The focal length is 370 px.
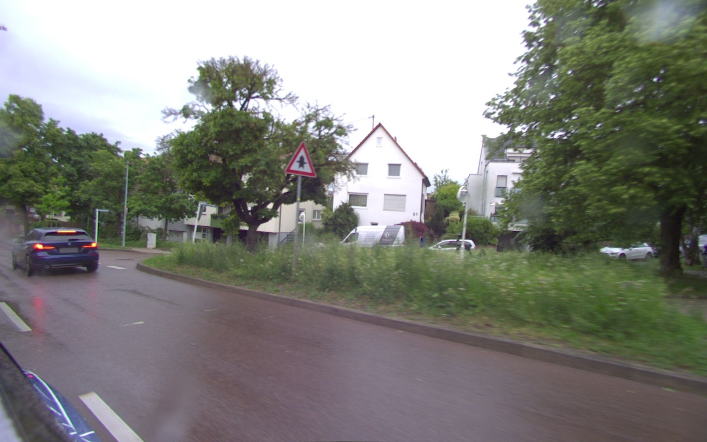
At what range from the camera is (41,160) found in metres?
36.0

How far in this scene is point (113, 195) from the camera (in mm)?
34513

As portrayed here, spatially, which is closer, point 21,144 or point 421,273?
point 421,273

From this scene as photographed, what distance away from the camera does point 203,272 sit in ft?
33.5

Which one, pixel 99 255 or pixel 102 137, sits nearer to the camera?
pixel 99 255

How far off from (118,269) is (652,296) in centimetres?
1446

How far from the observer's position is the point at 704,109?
8.33m

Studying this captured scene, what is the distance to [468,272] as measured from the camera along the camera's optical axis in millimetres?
6079

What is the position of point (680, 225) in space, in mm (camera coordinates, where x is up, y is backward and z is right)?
(-185, -11907, 10786)

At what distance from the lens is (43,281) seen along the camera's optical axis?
32.5ft

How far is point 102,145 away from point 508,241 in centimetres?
4540

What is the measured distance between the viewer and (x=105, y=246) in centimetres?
1119

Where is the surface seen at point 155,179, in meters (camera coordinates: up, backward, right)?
(3.15, -29.72, -15.60)

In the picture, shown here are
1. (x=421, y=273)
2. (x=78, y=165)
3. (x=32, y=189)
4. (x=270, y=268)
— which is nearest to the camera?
(x=421, y=273)

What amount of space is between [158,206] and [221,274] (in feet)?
78.8

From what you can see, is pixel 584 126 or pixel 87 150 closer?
pixel 584 126

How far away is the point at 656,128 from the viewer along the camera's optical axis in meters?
7.29

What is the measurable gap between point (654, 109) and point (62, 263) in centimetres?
1490

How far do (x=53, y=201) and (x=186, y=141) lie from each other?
2917 centimetres

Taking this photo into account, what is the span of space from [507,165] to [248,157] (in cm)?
3495

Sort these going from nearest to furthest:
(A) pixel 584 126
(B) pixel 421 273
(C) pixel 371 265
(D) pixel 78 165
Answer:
(B) pixel 421 273
(C) pixel 371 265
(A) pixel 584 126
(D) pixel 78 165

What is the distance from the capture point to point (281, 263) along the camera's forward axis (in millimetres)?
9308

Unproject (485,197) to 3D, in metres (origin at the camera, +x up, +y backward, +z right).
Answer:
(2.46, -41.33, 15.47)
